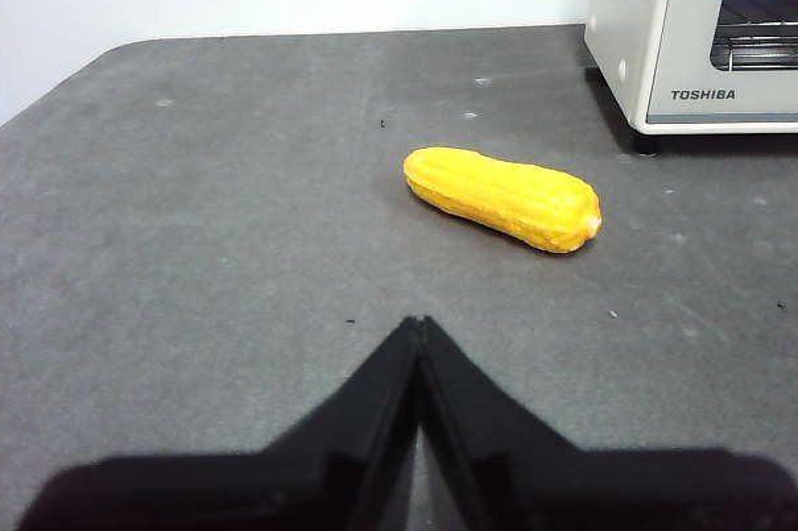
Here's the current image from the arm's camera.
**Which way, and how far, should the hand shift sideways to be centered on the yellow ridged vegetable?**
47 mm right.

**From the tips of the fingers, how far forward along the approach axis is the yellow ridged vegetable?**
About 222 mm.

